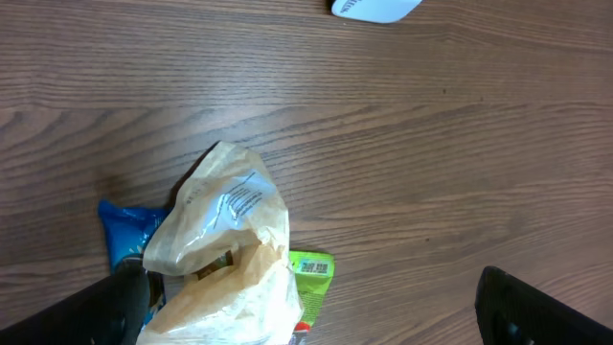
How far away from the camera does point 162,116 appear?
0.281 meters

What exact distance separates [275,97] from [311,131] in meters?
0.053

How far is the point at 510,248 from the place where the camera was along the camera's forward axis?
18.26 inches

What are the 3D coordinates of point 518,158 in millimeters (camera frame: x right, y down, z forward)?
(312, -22, 457)

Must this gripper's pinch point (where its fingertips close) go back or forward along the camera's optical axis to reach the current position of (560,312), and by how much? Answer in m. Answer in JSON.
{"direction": "back", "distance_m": 0.030}

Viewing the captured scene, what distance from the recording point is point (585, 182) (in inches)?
20.61

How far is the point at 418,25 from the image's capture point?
0.375m

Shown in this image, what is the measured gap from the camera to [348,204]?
357mm

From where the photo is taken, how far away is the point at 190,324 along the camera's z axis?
0.203 metres

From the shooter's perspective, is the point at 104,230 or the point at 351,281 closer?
the point at 104,230

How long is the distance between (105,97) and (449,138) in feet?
1.266

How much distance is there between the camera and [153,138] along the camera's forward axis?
0.917 ft

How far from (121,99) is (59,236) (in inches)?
4.97

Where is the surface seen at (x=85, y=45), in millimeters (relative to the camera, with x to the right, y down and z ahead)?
(-185, -106, 256)

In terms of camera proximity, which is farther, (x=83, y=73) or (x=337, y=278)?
(x=337, y=278)

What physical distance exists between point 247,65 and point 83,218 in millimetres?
200

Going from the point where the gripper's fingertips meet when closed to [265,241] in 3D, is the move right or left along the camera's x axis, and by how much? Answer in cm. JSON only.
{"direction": "left", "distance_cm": 3.2}

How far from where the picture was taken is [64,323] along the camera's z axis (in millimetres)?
62

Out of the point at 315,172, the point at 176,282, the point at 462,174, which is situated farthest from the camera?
the point at 462,174

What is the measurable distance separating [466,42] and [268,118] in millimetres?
289

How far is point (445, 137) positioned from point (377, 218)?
0.142 m

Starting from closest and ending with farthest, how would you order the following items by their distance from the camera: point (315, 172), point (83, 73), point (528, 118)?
1. point (83, 73)
2. point (315, 172)
3. point (528, 118)

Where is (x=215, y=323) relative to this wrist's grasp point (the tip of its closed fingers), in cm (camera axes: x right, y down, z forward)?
(-6.2, 6.8, 11.5)

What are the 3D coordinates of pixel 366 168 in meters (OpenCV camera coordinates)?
(0.068, -0.006, 0.363)

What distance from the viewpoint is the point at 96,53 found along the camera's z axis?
25.9cm

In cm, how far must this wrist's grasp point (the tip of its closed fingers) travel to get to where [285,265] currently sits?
16.6

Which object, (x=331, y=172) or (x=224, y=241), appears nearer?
(x=224, y=241)
